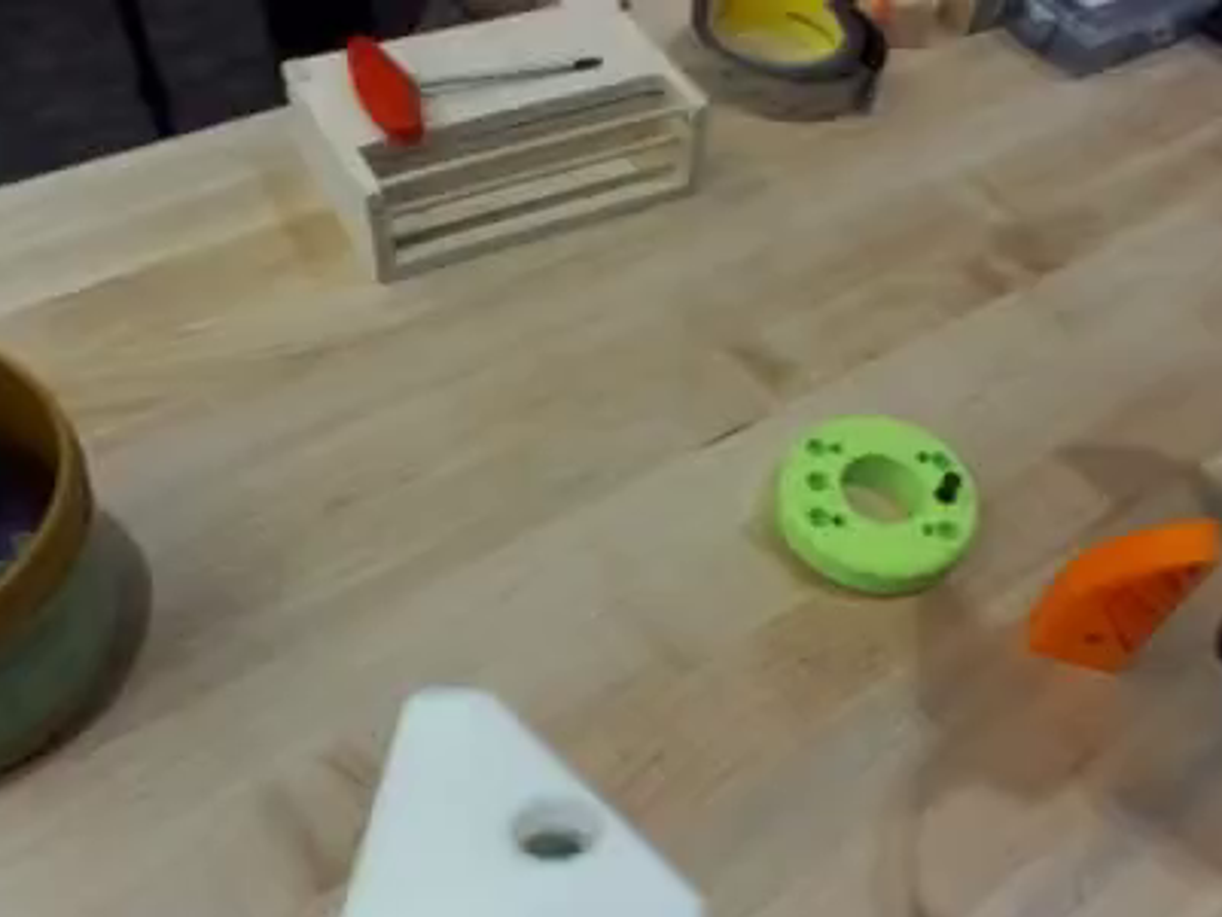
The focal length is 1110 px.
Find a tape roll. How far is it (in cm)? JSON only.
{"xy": [796, 50], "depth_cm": 68.7}
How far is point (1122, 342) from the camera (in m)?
0.584
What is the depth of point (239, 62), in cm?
204.0
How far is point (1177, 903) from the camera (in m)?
0.416
